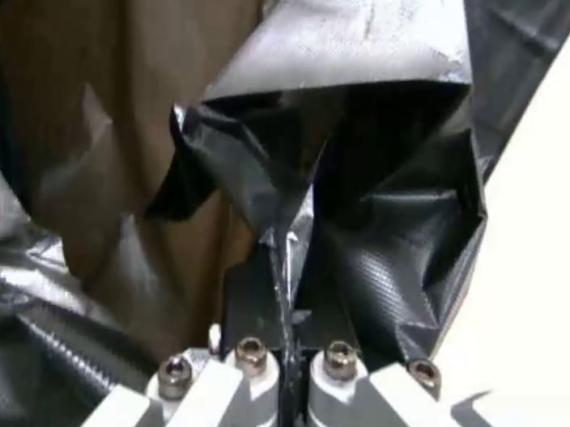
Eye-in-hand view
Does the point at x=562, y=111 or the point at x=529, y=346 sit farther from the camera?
the point at x=529, y=346
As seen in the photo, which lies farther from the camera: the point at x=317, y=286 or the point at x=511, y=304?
the point at x=511, y=304
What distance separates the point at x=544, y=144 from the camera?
about 38.6 cm
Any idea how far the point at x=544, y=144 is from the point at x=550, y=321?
about 14.4 cm
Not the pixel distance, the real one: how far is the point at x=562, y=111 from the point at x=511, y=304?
about 16.0 cm
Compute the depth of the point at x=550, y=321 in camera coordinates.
about 43.0 cm
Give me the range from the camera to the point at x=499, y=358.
about 47.0 cm
